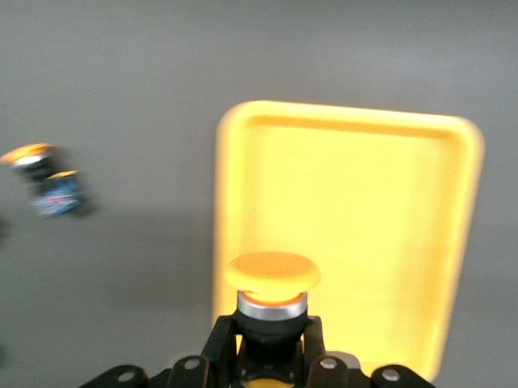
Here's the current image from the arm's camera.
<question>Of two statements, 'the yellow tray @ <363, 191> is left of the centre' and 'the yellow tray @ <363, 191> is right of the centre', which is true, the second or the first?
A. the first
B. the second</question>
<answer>B.</answer>
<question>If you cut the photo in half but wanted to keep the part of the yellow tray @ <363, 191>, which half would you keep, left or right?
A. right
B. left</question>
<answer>A.</answer>
